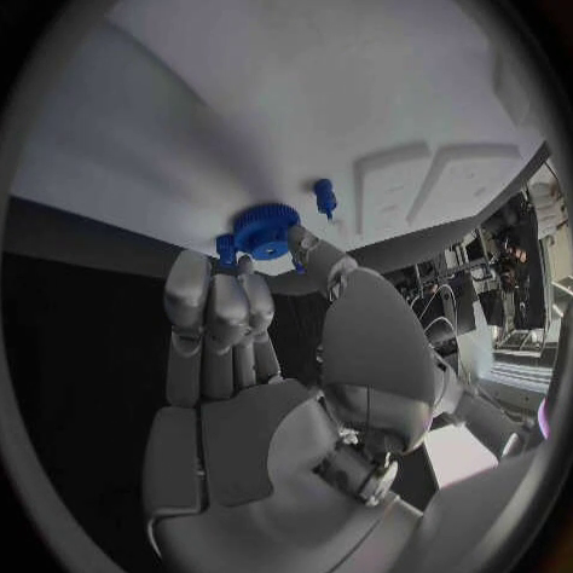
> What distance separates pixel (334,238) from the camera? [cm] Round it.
It's about 19 centimeters away.
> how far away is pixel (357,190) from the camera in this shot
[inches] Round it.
It's roughly 4 inches from the lens.
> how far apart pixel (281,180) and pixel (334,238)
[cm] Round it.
Close to 12 centimeters.
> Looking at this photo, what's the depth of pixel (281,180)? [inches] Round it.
Approximately 4 inches.
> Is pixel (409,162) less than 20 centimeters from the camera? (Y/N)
Y
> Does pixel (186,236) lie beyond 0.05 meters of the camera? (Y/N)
Y
